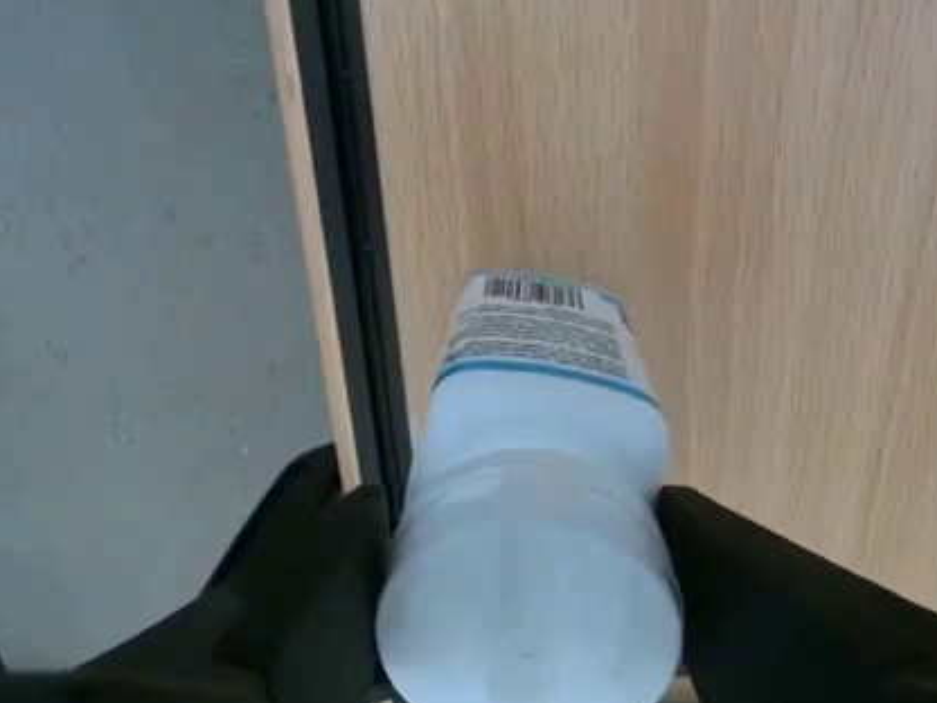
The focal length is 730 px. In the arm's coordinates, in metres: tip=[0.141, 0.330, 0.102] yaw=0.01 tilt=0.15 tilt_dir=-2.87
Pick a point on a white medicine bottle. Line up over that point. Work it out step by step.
White medicine bottle: at (528, 541)
Going straight down, the gripper lands at: (538, 519)
Offset right in the image ≈ 0.000 m
Offset up in the image ≈ 0.010 m (as if seen from straight overhead; perspective puts the point's pixel below the landing spot)
Image right, in the arm's axes = (cos(yaw), sin(yaw)) = (cos(0.01), sin(0.01)) = (1.000, 0.010)
Image up, in the arm's axes = (-sin(yaw), cos(yaw)) = (-0.010, 1.000)
Move = offset right × image right + offset up × image up = 0.000 × (1.000, 0.010) + 0.010 × (-0.010, 1.000) = (0.000, 0.010) m
Goal = tip + move = (0.141, 0.330) + (0.000, 0.010) = (0.141, 0.340) m
Length of the move = √(0.000² + 0.010²) = 0.010 m
Lined up before moving (within 0.02 m)? 0.010 < 0.02, so yes
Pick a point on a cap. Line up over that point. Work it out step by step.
Cap: at (519, 467)
Going straight down, the gripper lands at: (538, 519)
Offset right in the image ≈ -0.002 m
Offset up in the image ≈ 0.015 m
Image right, in the arm's axes = (cos(yaw), sin(yaw)) = (cos(0.01), sin(0.01)) = (1.000, 0.010)
Image up, in the arm's axes = (-sin(yaw), cos(yaw)) = (-0.010, 1.000)
Move = offset right × image right + offset up × image up = -0.002 × (1.000, 0.010) + 0.015 × (-0.010, 1.000) = (-0.002, 0.015) m
Goal = tip + move = (0.141, 0.330) + (-0.002, 0.015) = (0.139, 0.345) m
Length of the move = √((-0.002)² + 0.015²) = 0.015 m
Lined up before moving (within 0.02 m)? 0.015 < 0.02, so yes
